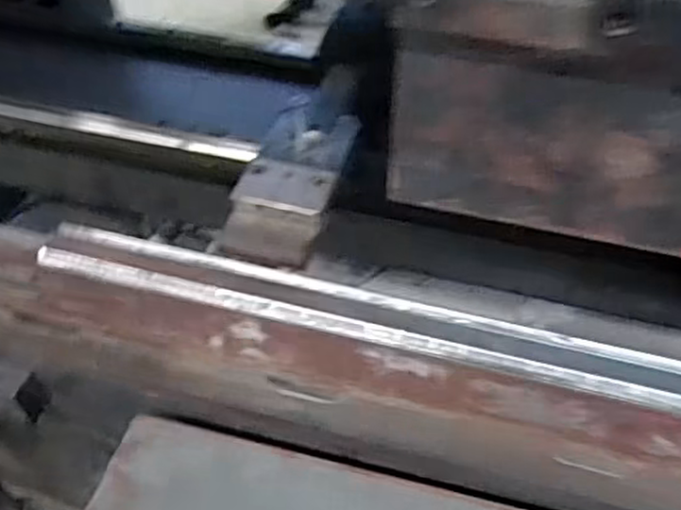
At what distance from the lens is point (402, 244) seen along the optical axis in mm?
706

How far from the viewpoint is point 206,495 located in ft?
1.712

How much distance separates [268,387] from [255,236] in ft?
0.372

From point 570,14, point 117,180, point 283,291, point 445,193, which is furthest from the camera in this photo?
point 117,180

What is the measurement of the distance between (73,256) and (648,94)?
36.2 centimetres

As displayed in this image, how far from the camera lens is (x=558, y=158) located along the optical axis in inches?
12.95

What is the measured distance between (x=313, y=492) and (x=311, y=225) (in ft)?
0.647

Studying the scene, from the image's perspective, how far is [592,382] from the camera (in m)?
0.408

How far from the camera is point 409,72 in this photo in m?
0.324

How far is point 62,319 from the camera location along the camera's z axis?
0.530 meters

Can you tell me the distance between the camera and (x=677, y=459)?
0.417m

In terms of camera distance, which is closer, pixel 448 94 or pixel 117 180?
pixel 448 94

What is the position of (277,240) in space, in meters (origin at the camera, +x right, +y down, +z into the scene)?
(-0.042, -0.009, 0.481)

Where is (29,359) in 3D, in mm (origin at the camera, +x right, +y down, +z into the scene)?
(-264, 89, 613)

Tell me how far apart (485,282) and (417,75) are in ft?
1.362

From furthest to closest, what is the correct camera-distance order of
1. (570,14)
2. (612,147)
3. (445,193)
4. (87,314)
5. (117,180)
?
(117,180) > (87,314) > (445,193) > (612,147) > (570,14)

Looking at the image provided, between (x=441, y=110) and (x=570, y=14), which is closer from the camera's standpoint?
(x=570, y=14)

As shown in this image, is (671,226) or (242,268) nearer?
(671,226)

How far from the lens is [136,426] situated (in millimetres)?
566

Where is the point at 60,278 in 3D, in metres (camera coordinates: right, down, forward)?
(-0.190, 0.016, 0.494)

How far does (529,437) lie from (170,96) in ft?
2.057

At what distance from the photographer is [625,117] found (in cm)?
30.4

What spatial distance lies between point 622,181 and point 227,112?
668mm
